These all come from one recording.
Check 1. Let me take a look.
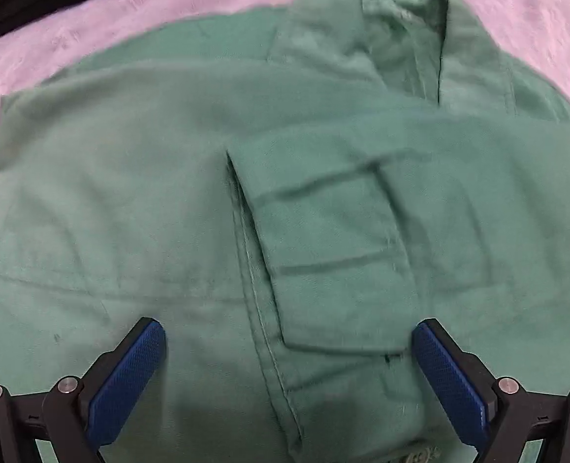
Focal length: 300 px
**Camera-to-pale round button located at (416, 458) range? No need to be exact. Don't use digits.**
Four inches

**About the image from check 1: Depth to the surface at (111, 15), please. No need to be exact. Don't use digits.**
Seven inches

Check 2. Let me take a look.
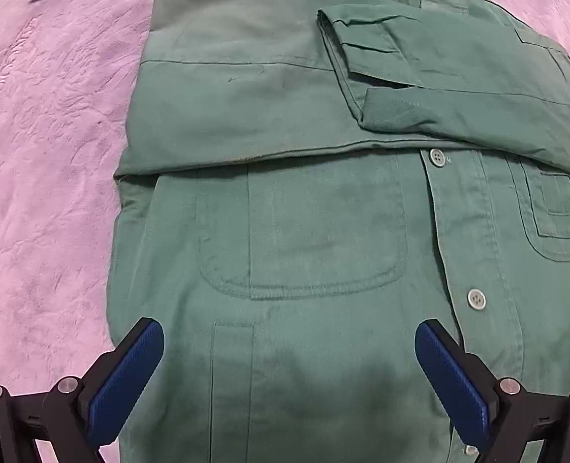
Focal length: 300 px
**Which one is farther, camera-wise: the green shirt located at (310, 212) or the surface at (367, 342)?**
The green shirt located at (310, 212)

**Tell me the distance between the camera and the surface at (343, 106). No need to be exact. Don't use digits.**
Eight inches

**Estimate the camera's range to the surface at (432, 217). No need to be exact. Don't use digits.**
Eight inches

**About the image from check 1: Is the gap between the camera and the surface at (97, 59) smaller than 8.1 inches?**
Yes

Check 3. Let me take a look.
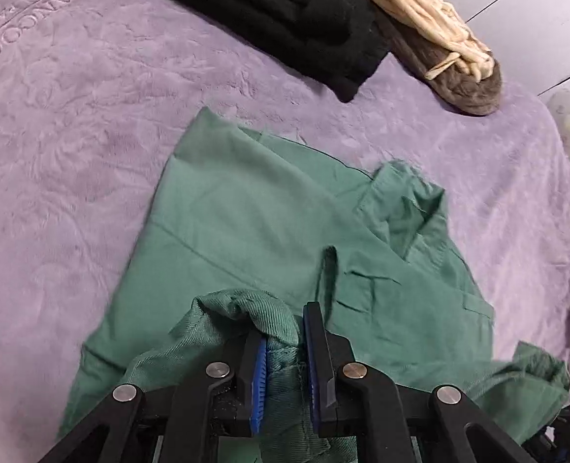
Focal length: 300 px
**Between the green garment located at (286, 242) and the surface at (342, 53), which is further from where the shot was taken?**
The surface at (342, 53)

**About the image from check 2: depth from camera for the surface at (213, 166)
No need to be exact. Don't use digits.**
Eight inches

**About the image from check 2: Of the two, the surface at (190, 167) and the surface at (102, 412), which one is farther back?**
The surface at (190, 167)

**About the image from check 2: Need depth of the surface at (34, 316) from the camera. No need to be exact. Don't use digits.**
Seven inches

